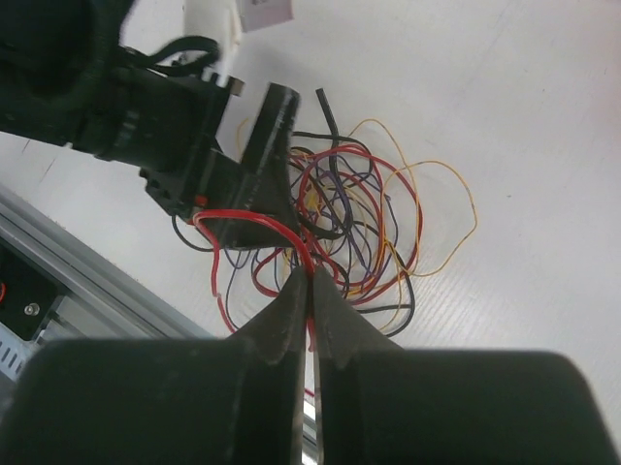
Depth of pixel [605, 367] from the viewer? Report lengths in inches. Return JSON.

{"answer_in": 12.9}

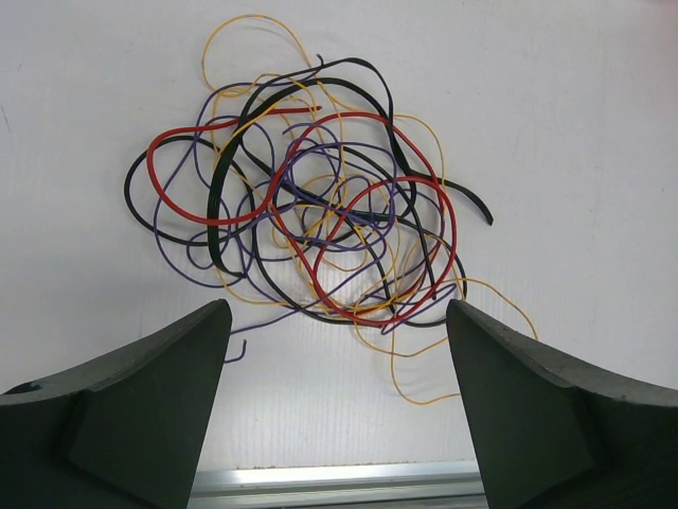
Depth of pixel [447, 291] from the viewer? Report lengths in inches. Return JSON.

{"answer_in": 13.3}

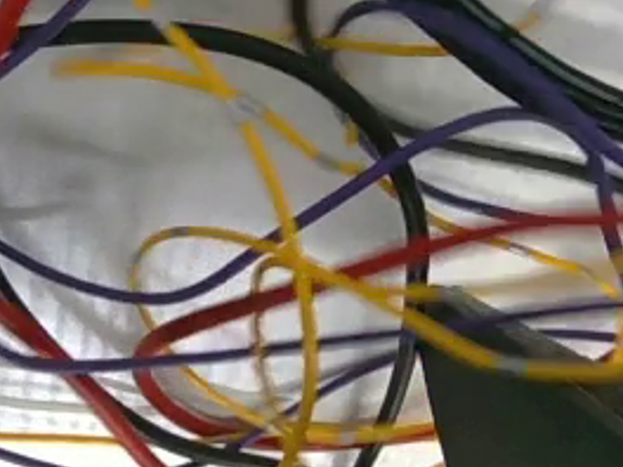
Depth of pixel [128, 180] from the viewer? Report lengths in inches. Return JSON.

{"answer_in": 5.5}

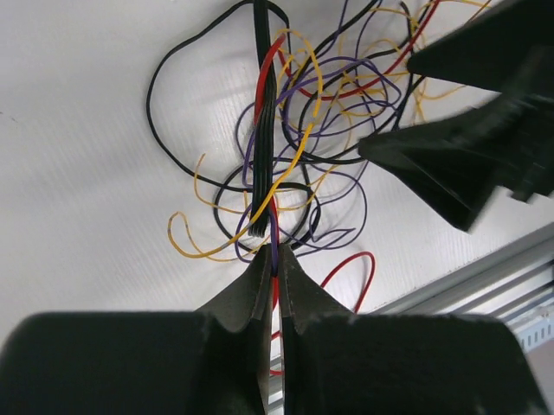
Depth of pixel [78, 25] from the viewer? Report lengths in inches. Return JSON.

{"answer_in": 8.4}

